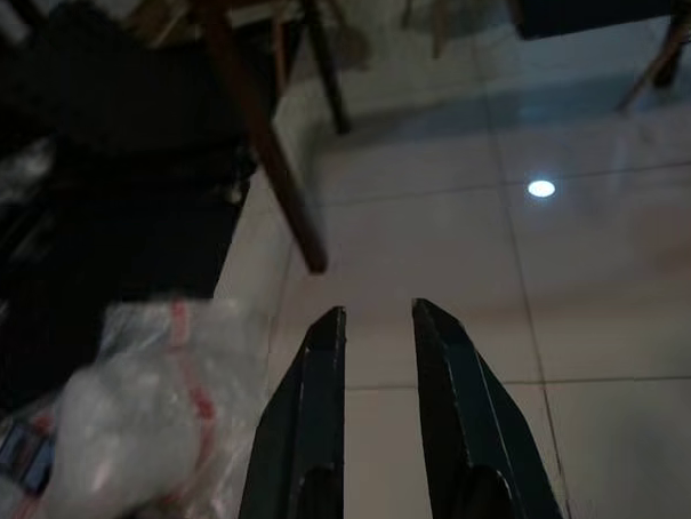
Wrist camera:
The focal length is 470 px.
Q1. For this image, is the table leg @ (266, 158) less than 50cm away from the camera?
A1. no

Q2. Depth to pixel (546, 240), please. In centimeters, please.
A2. 102.9cm

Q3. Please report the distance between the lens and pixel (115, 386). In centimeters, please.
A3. 72.7cm

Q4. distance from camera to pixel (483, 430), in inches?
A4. 2.8in

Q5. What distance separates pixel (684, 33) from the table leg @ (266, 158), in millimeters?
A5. 1023mm

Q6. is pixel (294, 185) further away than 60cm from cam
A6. yes

